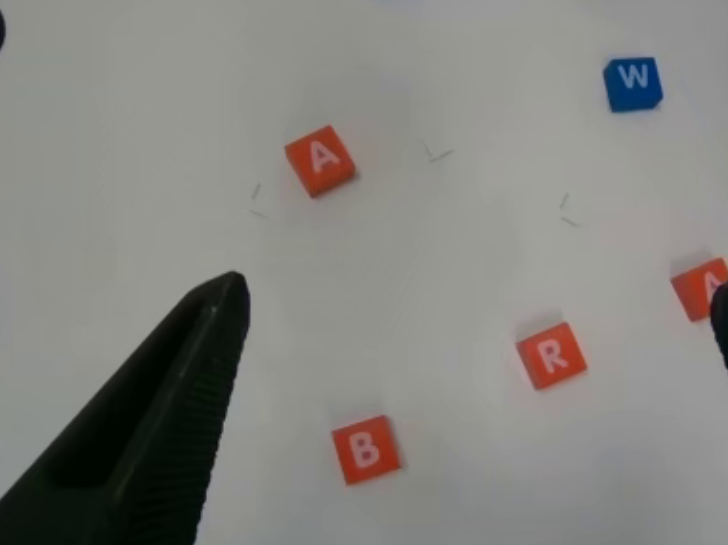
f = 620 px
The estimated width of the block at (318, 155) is 3.1 centimetres.
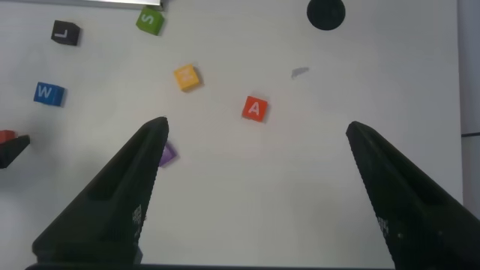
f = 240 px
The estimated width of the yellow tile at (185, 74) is 3.0 centimetres.
